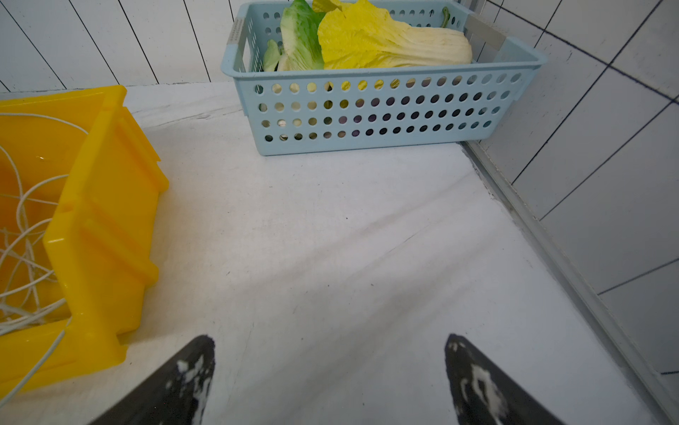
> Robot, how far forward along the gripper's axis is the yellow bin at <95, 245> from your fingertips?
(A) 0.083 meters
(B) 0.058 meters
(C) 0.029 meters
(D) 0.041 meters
D
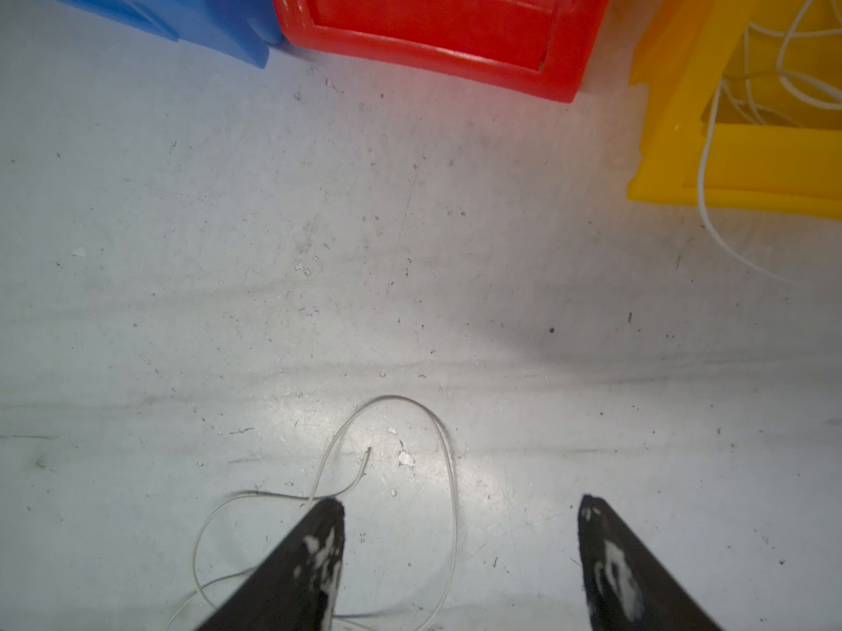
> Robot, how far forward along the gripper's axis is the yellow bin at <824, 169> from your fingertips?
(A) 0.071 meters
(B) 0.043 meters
A
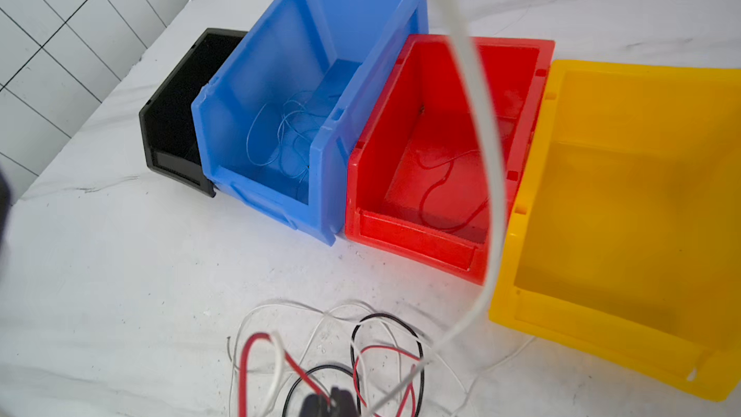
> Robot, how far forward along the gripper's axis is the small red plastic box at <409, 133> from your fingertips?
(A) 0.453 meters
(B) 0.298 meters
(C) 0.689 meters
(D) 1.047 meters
B
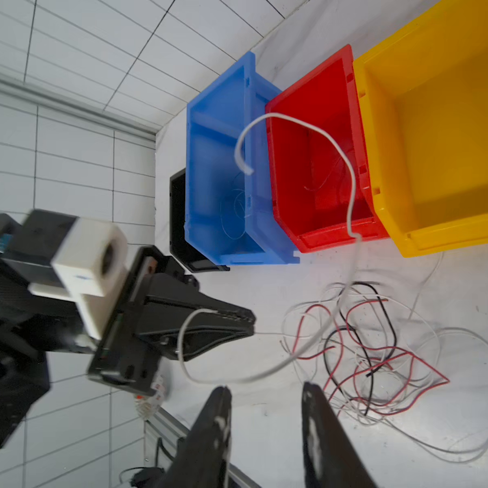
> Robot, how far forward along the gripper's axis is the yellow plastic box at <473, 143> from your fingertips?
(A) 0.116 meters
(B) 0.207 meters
B
